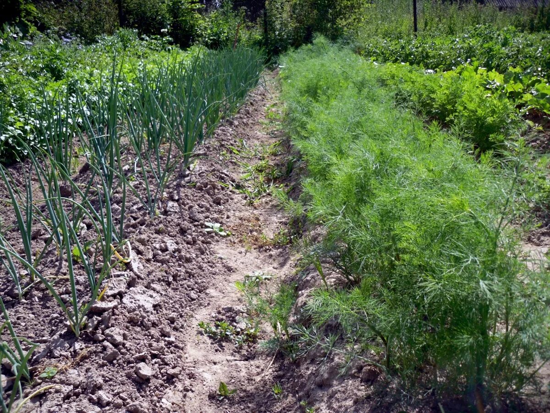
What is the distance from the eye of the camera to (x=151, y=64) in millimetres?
6930

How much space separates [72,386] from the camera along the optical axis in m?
1.87

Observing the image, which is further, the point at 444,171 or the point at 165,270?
the point at 165,270

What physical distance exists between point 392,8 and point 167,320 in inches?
561

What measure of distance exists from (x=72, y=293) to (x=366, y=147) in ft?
5.39

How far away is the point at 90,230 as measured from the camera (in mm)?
2934

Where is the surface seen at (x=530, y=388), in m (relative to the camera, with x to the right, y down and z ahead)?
(0.74, 0.52, 1.35)

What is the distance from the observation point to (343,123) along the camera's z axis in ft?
10.8

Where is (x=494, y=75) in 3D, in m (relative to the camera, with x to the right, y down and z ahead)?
(1.95, -1.16, 4.15)

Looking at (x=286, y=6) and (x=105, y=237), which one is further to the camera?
(x=286, y=6)

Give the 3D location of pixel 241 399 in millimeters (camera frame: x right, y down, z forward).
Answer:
(-152, 884, 2141)

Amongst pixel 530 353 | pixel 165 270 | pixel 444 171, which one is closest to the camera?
pixel 530 353

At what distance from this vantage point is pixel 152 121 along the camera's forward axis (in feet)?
10.6

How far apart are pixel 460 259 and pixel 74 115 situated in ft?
9.45

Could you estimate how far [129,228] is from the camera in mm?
2988

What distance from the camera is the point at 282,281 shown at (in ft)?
9.49

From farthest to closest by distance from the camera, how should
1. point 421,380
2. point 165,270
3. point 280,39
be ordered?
point 280,39 > point 165,270 > point 421,380

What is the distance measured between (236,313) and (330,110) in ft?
6.15

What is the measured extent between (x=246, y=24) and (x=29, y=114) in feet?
37.3

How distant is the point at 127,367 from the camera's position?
81.3 inches

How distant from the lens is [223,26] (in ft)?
40.8

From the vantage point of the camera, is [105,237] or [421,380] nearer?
[421,380]

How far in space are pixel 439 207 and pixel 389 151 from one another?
34.1 inches
